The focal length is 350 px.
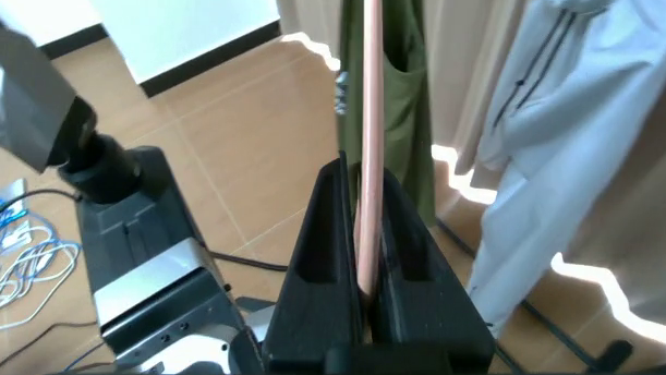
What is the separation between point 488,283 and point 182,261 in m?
0.489

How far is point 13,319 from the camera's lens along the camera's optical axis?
1.201 metres

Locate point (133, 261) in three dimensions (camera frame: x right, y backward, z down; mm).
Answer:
(-255, -450, 94)

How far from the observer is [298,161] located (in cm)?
142.4

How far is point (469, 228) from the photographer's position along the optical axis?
1.127 m

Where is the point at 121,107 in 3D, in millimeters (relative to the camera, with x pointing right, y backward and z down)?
(-1097, -1824, -416)

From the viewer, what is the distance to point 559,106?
1.184 ft

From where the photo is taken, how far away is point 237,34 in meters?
1.908

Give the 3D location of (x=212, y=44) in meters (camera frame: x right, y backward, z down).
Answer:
(-0.639, -1.869, -0.758)

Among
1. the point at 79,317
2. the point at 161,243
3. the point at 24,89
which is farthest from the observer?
the point at 79,317

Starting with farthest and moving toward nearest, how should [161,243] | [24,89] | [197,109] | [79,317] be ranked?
[197,109]
[79,317]
[161,243]
[24,89]

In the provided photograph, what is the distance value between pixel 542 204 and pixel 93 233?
584 millimetres

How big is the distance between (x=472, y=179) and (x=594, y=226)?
1.275ft

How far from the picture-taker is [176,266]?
43.4cm

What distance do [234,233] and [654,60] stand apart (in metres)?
1.215

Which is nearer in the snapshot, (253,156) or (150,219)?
(150,219)

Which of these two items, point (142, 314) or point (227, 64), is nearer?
point (142, 314)

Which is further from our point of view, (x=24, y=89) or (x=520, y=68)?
(x=520, y=68)

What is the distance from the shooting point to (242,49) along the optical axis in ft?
6.365

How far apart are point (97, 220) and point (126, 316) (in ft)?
0.518

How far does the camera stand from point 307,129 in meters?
1.512

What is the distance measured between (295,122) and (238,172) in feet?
1.090

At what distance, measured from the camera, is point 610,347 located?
0.867m
